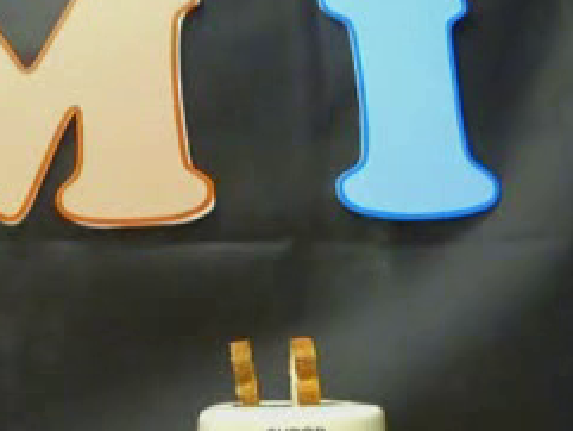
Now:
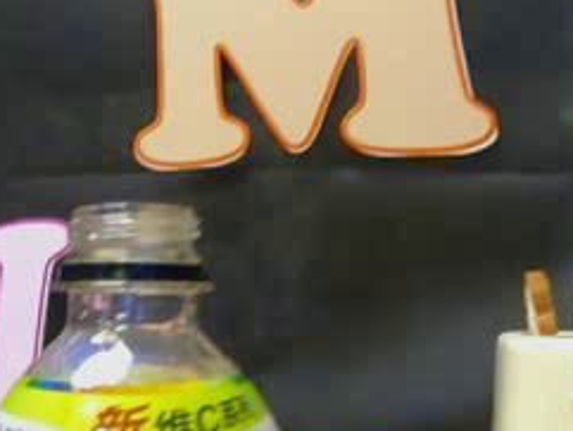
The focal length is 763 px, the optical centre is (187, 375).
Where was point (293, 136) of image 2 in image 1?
[8, 208]
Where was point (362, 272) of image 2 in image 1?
[73, 344]
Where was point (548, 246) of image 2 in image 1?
[266, 313]
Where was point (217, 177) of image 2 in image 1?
out of view
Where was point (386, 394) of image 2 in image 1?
out of view
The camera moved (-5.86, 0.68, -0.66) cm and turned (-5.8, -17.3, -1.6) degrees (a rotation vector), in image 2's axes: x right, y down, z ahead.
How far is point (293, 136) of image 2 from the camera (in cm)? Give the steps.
Match in image 1: (8, 208)
Lens distortion: too large to triangulate
Depth ≈ 73.3 cm
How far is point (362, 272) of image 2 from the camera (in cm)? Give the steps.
Match in image 1: (73, 344)
Lens distortion: too large to triangulate
Depth ≈ 73.2 cm
